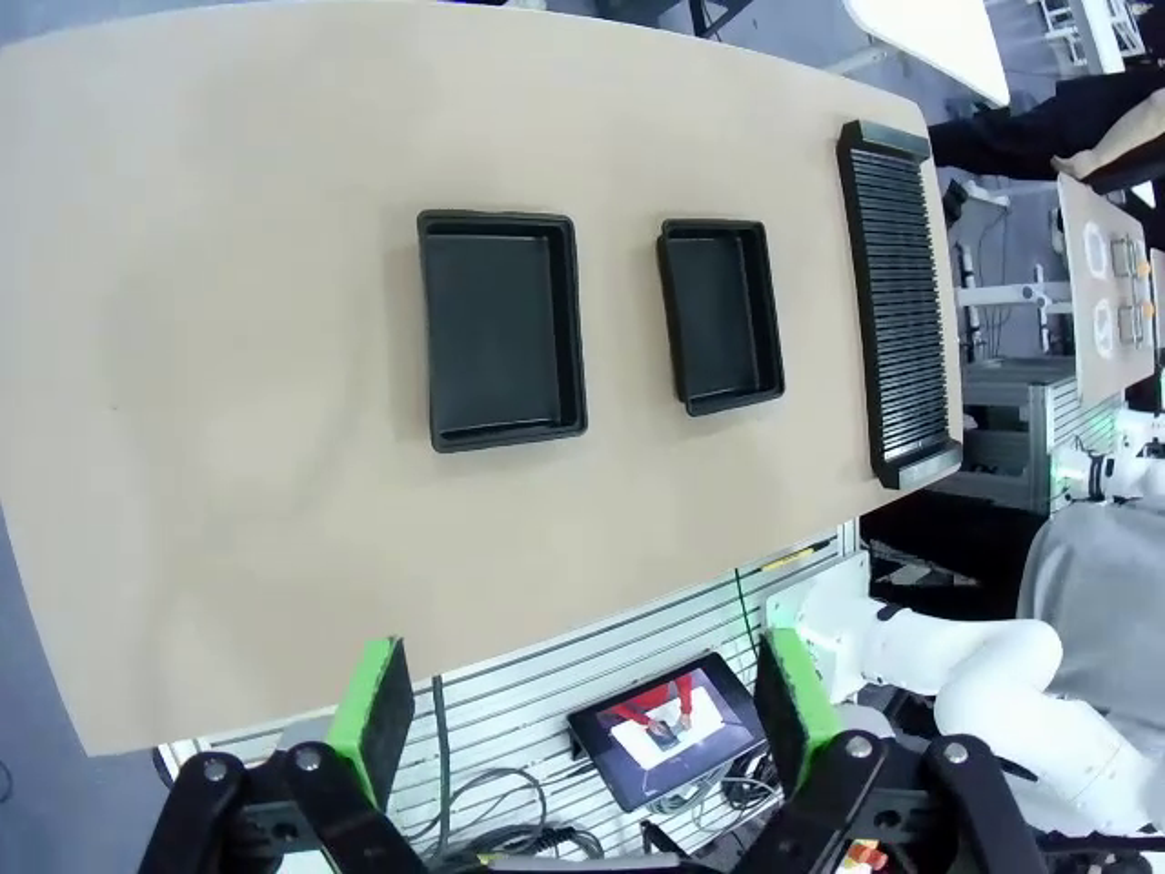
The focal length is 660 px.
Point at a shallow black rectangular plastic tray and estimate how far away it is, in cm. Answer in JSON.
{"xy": [499, 272], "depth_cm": 54.4}
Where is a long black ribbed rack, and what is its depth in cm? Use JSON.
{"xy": [912, 447], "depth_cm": 82.9}
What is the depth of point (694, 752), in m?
0.755
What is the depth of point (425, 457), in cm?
52.7
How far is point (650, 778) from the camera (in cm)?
71.9
